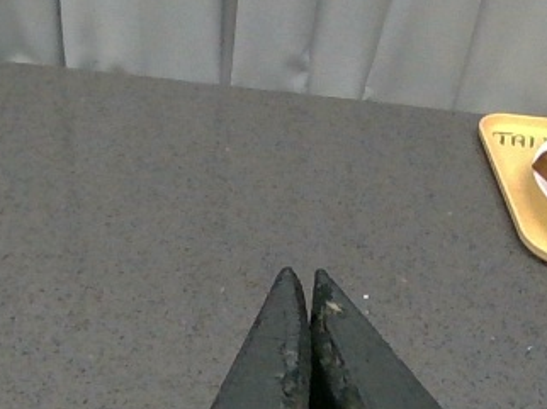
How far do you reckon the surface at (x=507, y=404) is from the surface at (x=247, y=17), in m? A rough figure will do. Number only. 0.43
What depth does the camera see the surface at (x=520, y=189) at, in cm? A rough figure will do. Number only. 61
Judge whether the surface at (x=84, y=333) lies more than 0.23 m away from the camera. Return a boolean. true
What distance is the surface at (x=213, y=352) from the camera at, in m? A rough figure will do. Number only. 0.43
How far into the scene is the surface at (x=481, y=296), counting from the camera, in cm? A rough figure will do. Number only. 50
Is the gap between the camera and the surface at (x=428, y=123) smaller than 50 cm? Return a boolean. false
